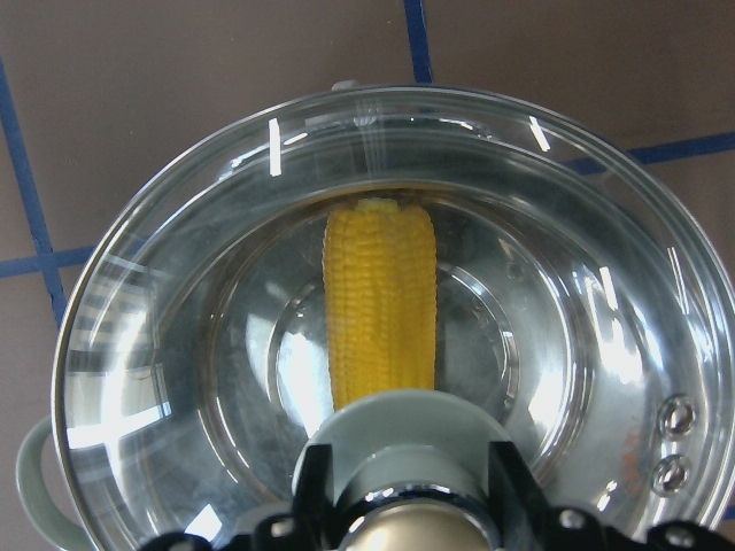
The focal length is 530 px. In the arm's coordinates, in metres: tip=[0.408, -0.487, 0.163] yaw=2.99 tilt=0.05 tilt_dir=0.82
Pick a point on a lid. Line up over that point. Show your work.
Lid: at (616, 293)
Where the gripper would land: (410, 471)
Gap right in the image ≈ 0.086 m
Gap up in the image ≈ 0.042 m
Image right, in the arm's axes = (cos(yaw), sin(yaw)) = (cos(2.99), sin(2.99)) = (-0.989, 0.151)
Image up, in the arm's axes = (-sin(yaw), cos(yaw)) = (-0.151, -0.989)
Move = gap right × image right + gap up × image up = 0.086 × (-0.989, 0.151) + 0.042 × (-0.151, -0.989) = (-0.091, -0.029) m
Target = tip + move = (0.408, -0.487) + (-0.091, -0.029) = (0.317, -0.516) m
Distance to move = √((-0.091)² + (-0.029)²) = 0.096 m
Lined up before moving (within 0.02 m)? 0.096 ≥ 0.02, so no
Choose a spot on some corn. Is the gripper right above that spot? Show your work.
Corn: at (379, 243)
Where the gripper would land: (410, 471)
Gap right in the image ≈ -0.009 m
Gap up in the image ≈ 0.063 m
Image right, in the arm's axes = (cos(yaw), sin(yaw)) = (cos(2.99), sin(2.99)) = (-0.989, 0.151)
Image up, in the arm's axes = (-sin(yaw), cos(yaw)) = (-0.151, -0.989)
Move = gap right × image right + gap up × image up = -0.009 × (-0.989, 0.151) + 0.063 × (-0.151, -0.989) = (-0.001, -0.064) m
Target = tip + move = (0.408, -0.487) + (-0.001, -0.064) = (0.407, -0.551) m
Distance to move = √((-0.001)² + (-0.064)²) = 0.064 m
Lined up (within 0.02 m)? 0.064 ≥ 0.02, so no
